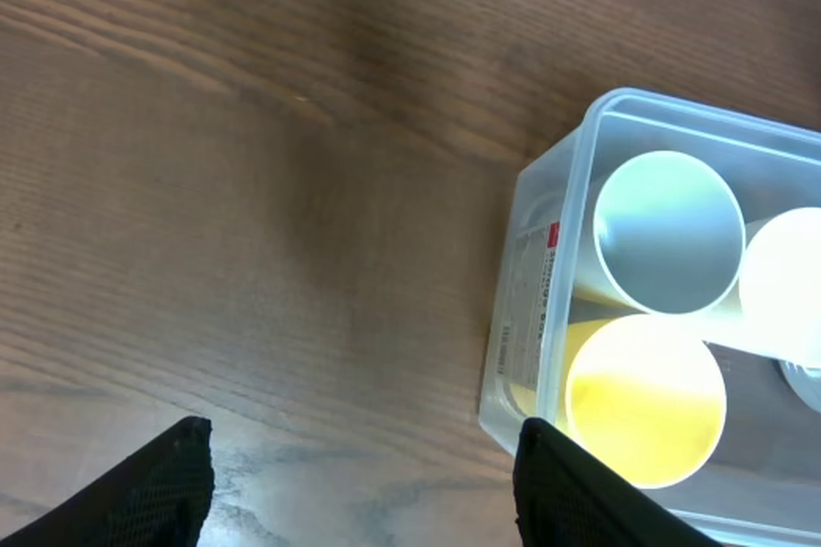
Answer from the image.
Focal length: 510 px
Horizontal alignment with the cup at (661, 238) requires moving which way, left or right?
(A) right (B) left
A
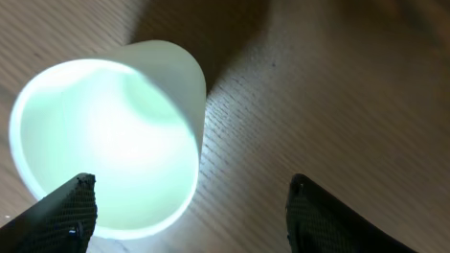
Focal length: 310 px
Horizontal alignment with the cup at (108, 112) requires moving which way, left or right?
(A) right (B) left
B
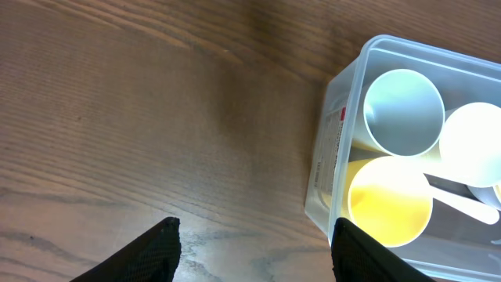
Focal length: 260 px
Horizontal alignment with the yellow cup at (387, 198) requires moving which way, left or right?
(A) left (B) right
B
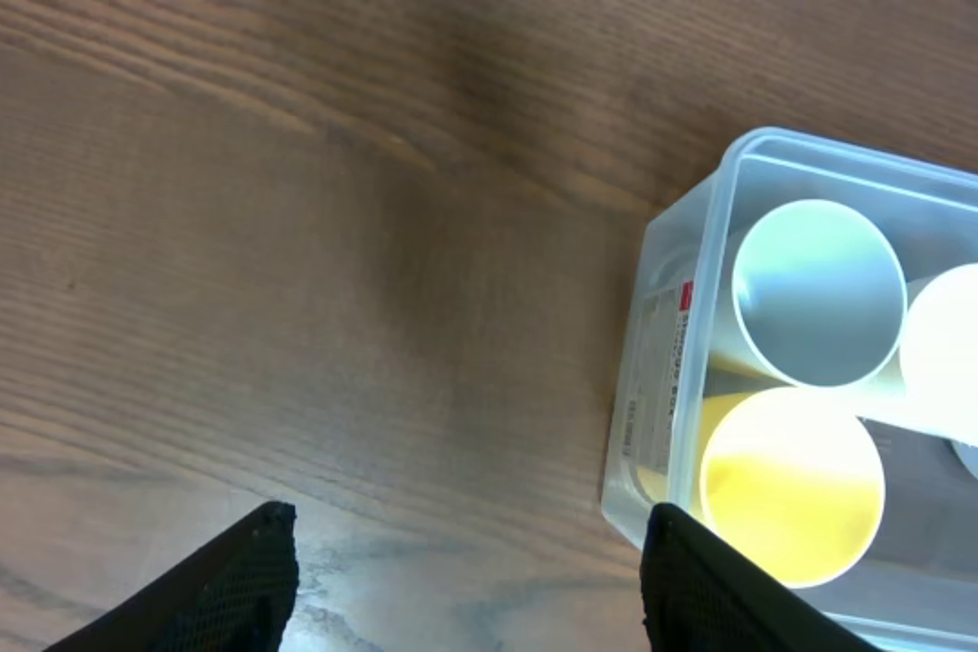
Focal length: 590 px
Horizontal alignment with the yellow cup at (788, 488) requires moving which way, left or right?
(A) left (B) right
B
